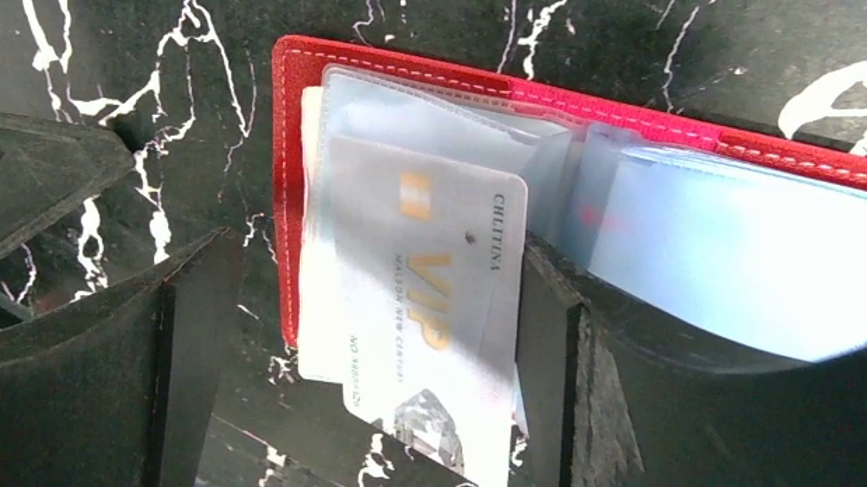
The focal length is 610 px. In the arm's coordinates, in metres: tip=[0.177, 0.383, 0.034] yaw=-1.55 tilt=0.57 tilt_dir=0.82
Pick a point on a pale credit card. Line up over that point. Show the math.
Pale credit card: pixel (427, 210)
Going straight down, the gripper lands at: (369, 243)
Offset right in the image ≈ 0.018 m
Offset up in the image ≈ 0.019 m
Image right, in the arm's axes = (cos(yaw), sin(yaw)) = (cos(-1.55), sin(-1.55)) = (0.021, -1.000)
Image up, in the arm's axes = (-sin(yaw), cos(yaw)) = (1.000, 0.021)
Move = offset right × image right + offset up × image up = 0.018 × (0.021, -1.000) + 0.019 × (1.000, 0.021) = (0.019, -0.018) m
New position = tip + move = (0.177, 0.383) + (0.019, -0.018) = (0.196, 0.365) m
Distance to move = √(0.019² + (-0.018)²) = 0.026 m
Lined up to begin with (within 0.02 m)? 0.026 ≥ 0.02, so no
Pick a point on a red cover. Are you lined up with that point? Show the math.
Red cover: pixel (303, 53)
Going straight down, the gripper lands at: (369, 243)
Offset right in the image ≈ -0.025 m
Offset up in the image ≈ 0.041 m
Image right, in the arm's axes = (cos(yaw), sin(yaw)) = (cos(-1.55), sin(-1.55)) = (0.021, -1.000)
Image up, in the arm's axes = (-sin(yaw), cos(yaw)) = (1.000, 0.021)
Move = offset right × image right + offset up × image up = -0.025 × (0.021, -1.000) + 0.041 × (1.000, 0.021) = (0.040, 0.026) m
New position = tip + move = (0.177, 0.383) + (0.040, 0.026) = (0.217, 0.409) m
Distance to move = √(0.040² + 0.026²) = 0.048 m
Lined up (within 0.02 m)? 0.048 ≥ 0.02, so no
